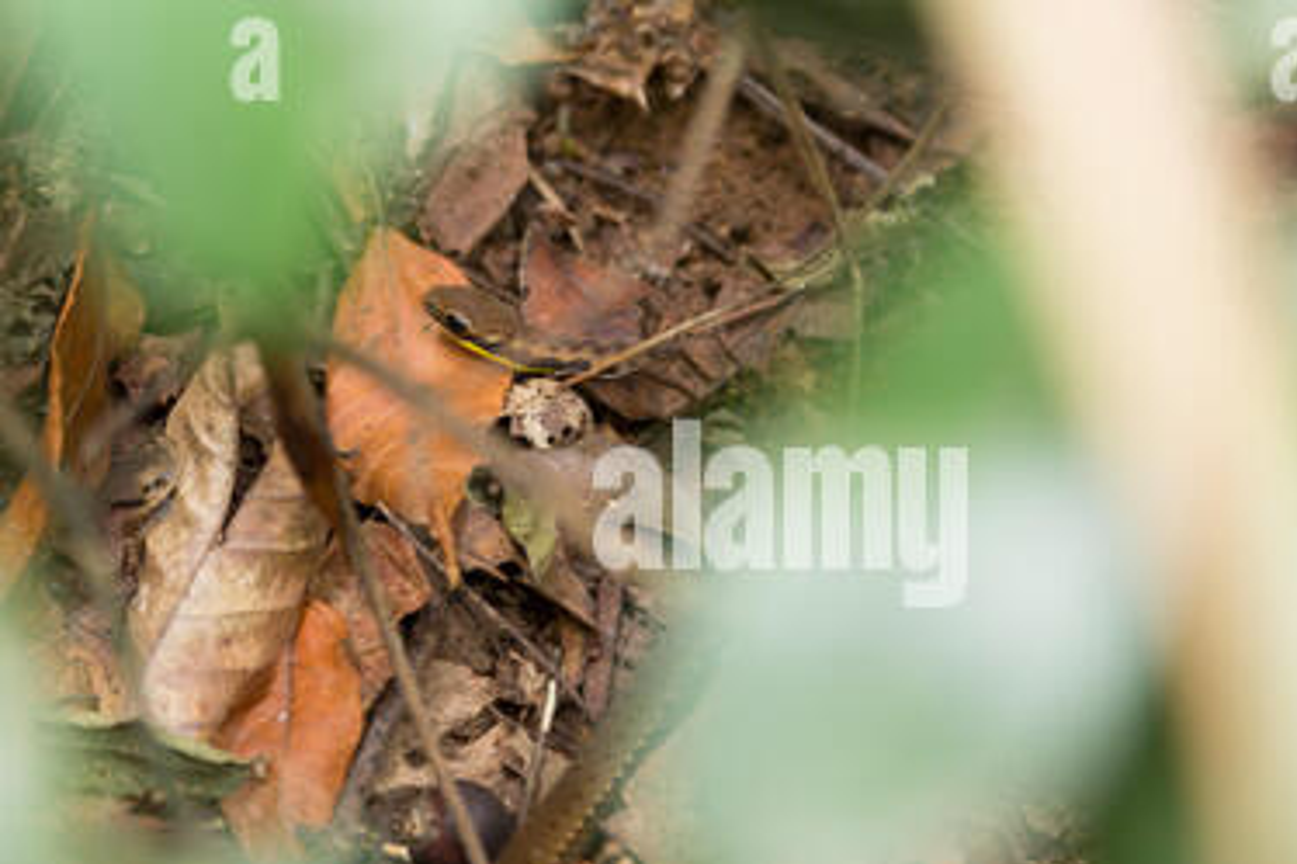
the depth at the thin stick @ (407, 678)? Approx. 47.9 centimeters.
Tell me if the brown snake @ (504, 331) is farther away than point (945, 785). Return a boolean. True
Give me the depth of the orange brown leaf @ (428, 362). Approx. 56.7 centimeters.
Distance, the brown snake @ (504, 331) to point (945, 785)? Approx. 34.0 centimeters.
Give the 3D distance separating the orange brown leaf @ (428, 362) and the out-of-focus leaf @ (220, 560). Approx. 7.7 centimeters.
